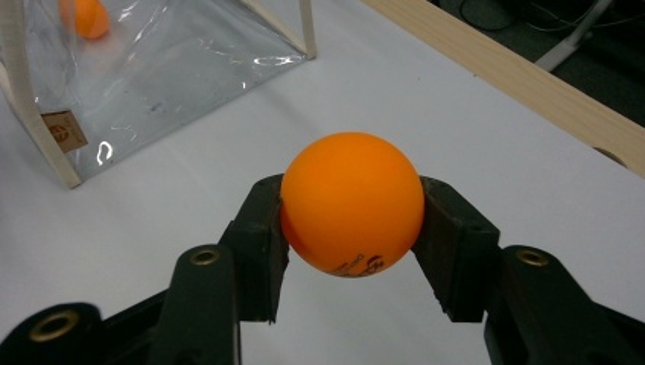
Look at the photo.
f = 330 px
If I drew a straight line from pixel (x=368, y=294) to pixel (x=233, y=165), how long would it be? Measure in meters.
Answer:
Around 0.15 m.
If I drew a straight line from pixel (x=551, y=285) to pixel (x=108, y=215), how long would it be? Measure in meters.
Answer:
Around 0.27 m.
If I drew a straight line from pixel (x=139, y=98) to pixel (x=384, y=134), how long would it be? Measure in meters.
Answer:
Around 0.23 m.
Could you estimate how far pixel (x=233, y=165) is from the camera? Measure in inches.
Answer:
Around 11 in.
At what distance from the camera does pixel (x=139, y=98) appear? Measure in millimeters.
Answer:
Around 303 mm.
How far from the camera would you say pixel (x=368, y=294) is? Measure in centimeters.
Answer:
Around 22 cm.
